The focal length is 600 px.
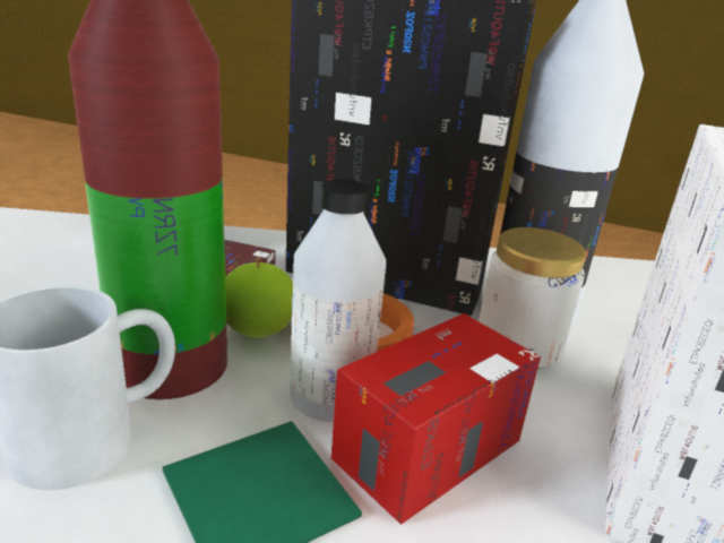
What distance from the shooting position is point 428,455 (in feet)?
1.122

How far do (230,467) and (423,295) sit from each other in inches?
10.74

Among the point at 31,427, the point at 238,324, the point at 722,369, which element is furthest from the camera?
the point at 238,324

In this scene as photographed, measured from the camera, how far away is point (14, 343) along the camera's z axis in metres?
0.370

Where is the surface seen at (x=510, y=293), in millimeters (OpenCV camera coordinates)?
(119, 18, 479)

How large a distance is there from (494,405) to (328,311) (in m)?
0.120

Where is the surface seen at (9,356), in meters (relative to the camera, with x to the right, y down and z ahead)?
(-0.184, 0.045, 0.314)

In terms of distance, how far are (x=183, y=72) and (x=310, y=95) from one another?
0.210m

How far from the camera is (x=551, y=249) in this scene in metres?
0.480

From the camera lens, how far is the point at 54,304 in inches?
14.93

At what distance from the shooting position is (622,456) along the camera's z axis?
1.202 ft

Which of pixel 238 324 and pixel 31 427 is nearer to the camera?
pixel 31 427

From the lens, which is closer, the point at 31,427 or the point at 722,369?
the point at 722,369

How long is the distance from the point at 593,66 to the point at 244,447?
0.381 meters

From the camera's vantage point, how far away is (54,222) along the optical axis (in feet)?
2.295

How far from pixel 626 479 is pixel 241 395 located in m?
0.264

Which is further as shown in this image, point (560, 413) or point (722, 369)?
point (560, 413)

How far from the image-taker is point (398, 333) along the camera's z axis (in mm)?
498

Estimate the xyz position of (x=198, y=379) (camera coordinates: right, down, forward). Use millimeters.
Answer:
(-121, 80, 443)

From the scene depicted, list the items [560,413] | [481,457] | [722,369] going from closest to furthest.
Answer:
1. [722,369]
2. [481,457]
3. [560,413]

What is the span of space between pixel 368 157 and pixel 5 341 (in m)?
0.324

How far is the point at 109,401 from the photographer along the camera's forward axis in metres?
0.357

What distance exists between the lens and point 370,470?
364 mm
